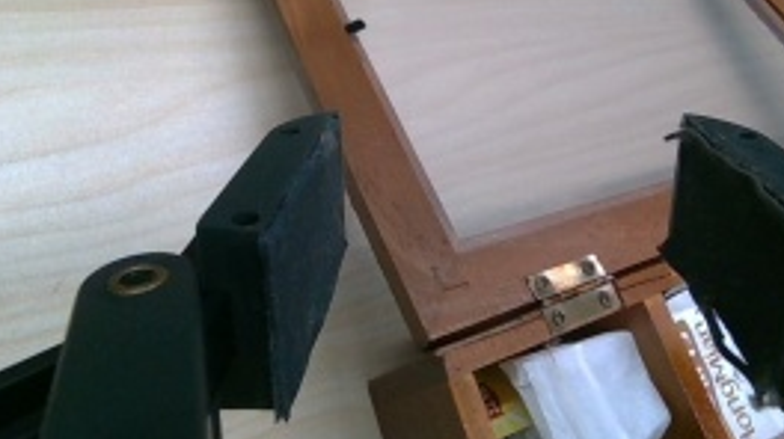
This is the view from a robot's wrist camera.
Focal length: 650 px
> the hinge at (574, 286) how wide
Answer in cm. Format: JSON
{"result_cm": 1.5}
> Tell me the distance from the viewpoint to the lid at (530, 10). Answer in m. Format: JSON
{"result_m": 0.284}
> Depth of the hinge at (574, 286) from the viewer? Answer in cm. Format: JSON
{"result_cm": 16.6}
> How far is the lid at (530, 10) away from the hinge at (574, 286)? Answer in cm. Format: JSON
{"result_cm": 15.0}
